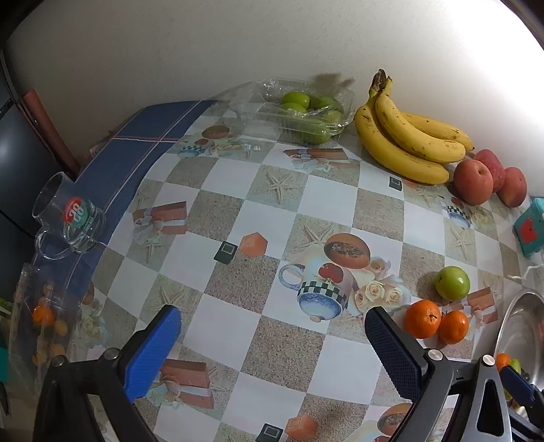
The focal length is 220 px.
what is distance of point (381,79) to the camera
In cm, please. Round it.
approximately 25 cm

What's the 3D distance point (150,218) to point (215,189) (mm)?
approximately 102 mm

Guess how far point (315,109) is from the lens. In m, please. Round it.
approximately 0.35 m

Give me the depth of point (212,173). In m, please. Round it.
approximately 0.30 m

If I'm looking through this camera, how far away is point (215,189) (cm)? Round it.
approximately 29 cm

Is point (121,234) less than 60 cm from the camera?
yes

